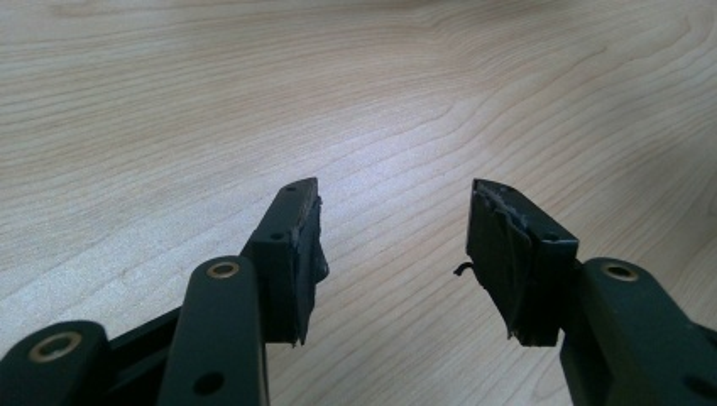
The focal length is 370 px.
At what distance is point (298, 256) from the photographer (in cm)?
7.9

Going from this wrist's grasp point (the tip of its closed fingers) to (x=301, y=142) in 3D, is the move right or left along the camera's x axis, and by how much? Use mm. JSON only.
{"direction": "left", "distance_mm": 34}

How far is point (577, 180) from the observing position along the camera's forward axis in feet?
0.666

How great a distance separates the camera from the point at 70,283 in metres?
0.113

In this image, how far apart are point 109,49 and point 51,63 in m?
0.019

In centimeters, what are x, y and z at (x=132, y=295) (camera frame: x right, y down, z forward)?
(-7.3, 3.0, 11.7)

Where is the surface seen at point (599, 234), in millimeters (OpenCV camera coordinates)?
(128, 17, 194)

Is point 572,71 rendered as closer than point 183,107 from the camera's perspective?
No

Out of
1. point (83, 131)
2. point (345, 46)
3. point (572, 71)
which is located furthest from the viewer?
point (572, 71)

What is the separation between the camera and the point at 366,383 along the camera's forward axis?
13.1 centimetres

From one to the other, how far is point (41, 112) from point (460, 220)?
16.7 cm

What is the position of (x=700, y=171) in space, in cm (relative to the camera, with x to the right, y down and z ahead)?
(23.0, -2.1, 24.5)

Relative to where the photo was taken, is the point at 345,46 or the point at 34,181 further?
the point at 345,46

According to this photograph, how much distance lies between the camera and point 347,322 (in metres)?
0.136

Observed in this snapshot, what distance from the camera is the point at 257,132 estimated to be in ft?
0.493

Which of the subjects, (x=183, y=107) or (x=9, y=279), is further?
(x=183, y=107)

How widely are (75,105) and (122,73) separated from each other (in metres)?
0.021

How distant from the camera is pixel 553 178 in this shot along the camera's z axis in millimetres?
197

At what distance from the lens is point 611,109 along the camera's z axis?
23.6 cm

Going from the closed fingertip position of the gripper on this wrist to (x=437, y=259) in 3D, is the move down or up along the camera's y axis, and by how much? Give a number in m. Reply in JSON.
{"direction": "down", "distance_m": 0.022}

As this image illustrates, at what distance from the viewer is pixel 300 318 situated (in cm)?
8.2

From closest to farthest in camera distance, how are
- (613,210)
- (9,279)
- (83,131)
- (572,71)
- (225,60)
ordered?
(9,279) → (83,131) → (225,60) → (613,210) → (572,71)

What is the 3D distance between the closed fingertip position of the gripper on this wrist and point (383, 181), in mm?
51

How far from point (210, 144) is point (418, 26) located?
0.437 ft

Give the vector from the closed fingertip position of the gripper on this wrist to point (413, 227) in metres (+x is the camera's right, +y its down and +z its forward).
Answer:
(0.014, 0.009, 0.047)

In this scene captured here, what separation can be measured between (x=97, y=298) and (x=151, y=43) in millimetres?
101

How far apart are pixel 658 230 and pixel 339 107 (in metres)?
0.197
